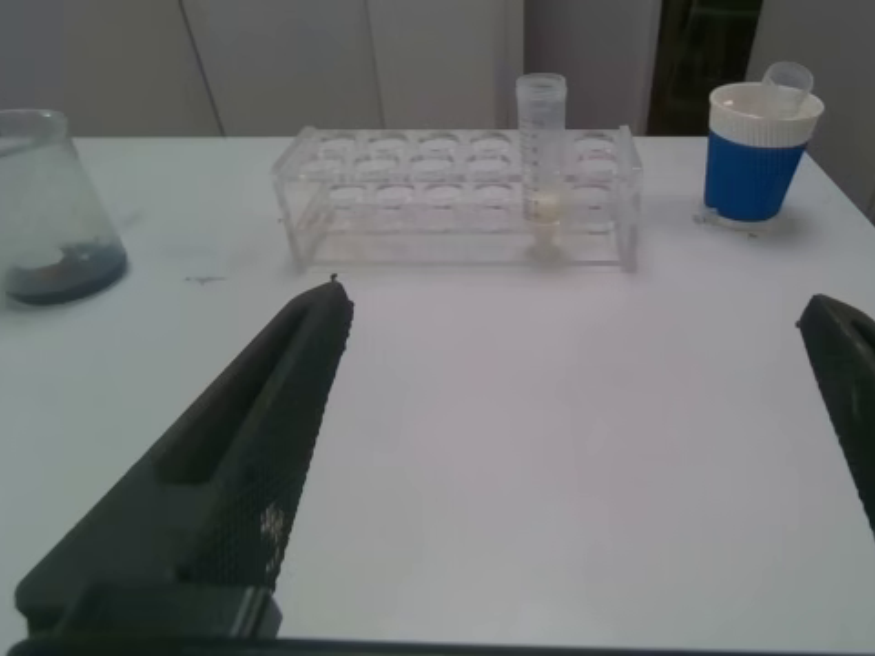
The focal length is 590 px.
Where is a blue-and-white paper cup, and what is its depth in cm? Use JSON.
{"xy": [759, 143], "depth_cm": 40.7}
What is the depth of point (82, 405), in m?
0.32
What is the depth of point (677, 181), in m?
0.52
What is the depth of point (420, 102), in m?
1.24
